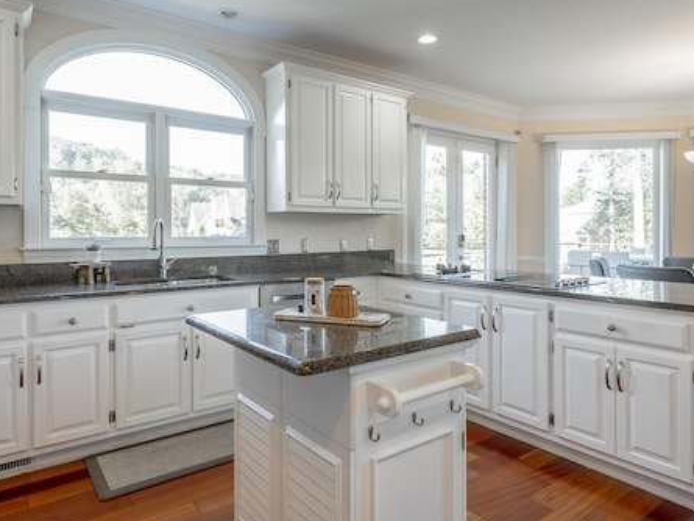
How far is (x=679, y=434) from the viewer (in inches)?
88.4

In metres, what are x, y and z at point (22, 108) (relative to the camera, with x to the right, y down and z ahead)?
(-1.75, -0.82, 2.71)

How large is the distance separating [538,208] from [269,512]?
500 centimetres

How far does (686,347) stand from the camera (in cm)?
221

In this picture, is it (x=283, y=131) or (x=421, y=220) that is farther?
(x=421, y=220)

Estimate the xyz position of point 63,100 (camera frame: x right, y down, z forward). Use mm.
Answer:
(-1738, -980, 3076)

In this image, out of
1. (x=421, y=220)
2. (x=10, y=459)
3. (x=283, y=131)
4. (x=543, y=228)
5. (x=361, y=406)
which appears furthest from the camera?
(x=543, y=228)

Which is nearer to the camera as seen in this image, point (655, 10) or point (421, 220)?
point (655, 10)

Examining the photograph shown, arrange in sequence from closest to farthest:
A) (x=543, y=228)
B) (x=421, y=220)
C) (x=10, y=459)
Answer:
1. (x=10, y=459)
2. (x=421, y=220)
3. (x=543, y=228)

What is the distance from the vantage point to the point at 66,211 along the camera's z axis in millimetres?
3152

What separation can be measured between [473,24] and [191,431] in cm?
326

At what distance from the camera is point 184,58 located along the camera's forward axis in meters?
3.54

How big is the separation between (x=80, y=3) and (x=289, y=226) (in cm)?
202

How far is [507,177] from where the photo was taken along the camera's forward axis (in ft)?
18.3

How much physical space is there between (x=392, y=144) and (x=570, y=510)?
2.92 meters

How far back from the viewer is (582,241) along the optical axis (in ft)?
19.2

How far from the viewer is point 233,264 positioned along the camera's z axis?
3.76m

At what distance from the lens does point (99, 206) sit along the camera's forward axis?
3264 mm

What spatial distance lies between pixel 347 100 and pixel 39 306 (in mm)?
2547

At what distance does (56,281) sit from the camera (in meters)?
3.07

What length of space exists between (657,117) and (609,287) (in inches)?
151

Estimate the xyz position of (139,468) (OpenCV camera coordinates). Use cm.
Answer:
(-107, 107, 263)

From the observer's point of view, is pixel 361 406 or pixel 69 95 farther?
pixel 69 95
